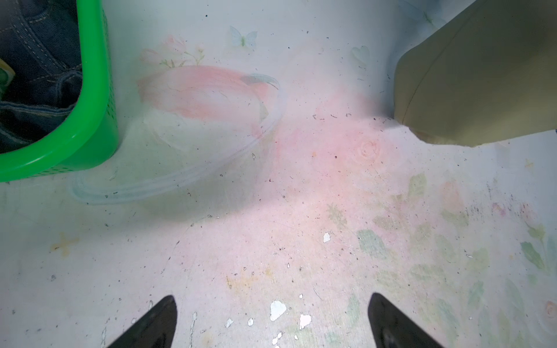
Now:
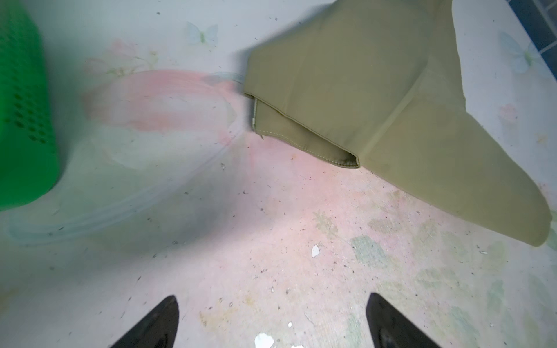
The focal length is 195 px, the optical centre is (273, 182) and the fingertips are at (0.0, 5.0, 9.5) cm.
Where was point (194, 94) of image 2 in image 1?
[232, 91]
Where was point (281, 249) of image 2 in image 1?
[297, 232]
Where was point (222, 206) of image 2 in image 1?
[250, 190]
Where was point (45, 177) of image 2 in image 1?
[108, 147]
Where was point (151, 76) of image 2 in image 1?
[197, 71]
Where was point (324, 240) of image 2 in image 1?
[334, 229]
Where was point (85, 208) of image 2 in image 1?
[136, 178]
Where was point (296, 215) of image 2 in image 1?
[312, 205]
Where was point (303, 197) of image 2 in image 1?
[319, 190]
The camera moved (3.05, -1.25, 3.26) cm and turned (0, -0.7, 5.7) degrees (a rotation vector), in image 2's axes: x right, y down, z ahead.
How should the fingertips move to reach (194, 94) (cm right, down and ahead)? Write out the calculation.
In image 1: (232, 91)
Lens distortion: small
With the camera's turn undone = (232, 91) rotated by (0, 0.7, -5.7) degrees = (226, 96)
Shift in x = 226 - 194 = 32 px
Pixels from centre = 226 - 273 = -47 px
Depth = (focal length · move right - pixels from centre · move ahead) / shift = (195 · 3.05 - (-47) · 3.26) / 32 = (594.75 - (-153.22)) / 32 = 747.97 / 32 = 23.4 cm
Right of the camera ≈ -9.5 cm
Down from the camera ≈ -9.9 cm
From the fingertips = (right, down, depth) - fingertips = (-9.5, -9.9, 23.4) - (0.0, 5.0, 9.5) = (-9.5, -14.9, 13.9) cm
If I closed now, would that point be between the fingertips? no
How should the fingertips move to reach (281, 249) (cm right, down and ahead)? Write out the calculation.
In image 1: (297, 232)
Lens distortion: small
With the camera's turn undone = (297, 232) rotated by (0, 0.7, -5.7) degrees = (304, 229)
Shift in x = 304 - 281 = 23 px
Pixels from centre = 304 - 273 = 31 px
Depth = (focal length · move right - pixels from centre · move ahead) / shift = (195 · 3.05 - 31 · 3.26) / 23 = (594.75 - 101.06) / 23 = 493.69 / 23 = 21.5 cm
Right of the camera ≈ 0.8 cm
Down from the camera ≈ 6.9 cm
From the fingertips = (right, down, depth) - fingertips = (0.8, 6.9, 21.5) - (0.0, 5.0, 9.5) = (0.8, 1.9, 12.0) cm
If I closed now, would that point be between the fingertips? no
